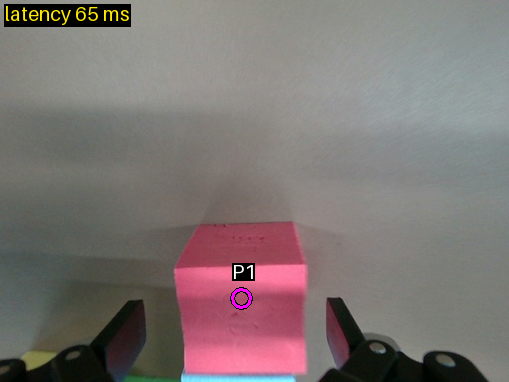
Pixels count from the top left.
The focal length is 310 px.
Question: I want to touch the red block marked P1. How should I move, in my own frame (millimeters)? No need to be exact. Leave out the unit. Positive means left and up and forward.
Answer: (-4, 15, -25)

